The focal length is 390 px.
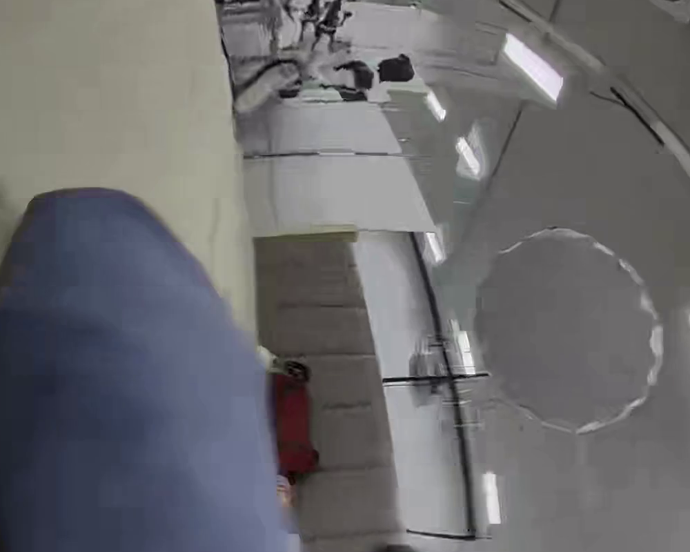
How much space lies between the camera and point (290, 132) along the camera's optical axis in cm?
371.9

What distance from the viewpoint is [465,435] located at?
648.0cm

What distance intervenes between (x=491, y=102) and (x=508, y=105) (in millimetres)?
390

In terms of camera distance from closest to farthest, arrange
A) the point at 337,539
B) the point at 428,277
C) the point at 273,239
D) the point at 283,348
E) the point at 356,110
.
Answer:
the point at 337,539 < the point at 283,348 < the point at 273,239 < the point at 356,110 < the point at 428,277

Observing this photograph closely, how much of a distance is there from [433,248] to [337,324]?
789.1cm

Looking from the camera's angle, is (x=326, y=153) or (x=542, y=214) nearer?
(x=326, y=153)

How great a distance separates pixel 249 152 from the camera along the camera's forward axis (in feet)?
11.34

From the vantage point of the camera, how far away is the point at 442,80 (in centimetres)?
590.5

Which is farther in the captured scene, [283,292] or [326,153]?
[326,153]

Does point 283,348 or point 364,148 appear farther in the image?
point 364,148

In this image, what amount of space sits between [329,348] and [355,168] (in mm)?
2647

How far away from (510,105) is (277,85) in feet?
19.70

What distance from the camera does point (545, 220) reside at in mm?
6398

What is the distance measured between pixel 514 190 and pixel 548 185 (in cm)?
105.5

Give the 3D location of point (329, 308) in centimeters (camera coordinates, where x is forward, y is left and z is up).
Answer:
(117.3, 4.6, -9.7)

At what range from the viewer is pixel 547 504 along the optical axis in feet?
16.91

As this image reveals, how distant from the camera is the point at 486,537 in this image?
5.44m

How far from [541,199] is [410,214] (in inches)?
176.51

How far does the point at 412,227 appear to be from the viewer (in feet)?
10.08

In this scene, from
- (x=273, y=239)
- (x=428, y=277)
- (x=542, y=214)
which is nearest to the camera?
(x=273, y=239)

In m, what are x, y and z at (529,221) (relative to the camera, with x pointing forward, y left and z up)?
(6.859, -3.380, 1.125)

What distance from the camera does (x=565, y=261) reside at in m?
1.58

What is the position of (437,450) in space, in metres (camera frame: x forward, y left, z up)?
(6.180, -1.702, -2.812)
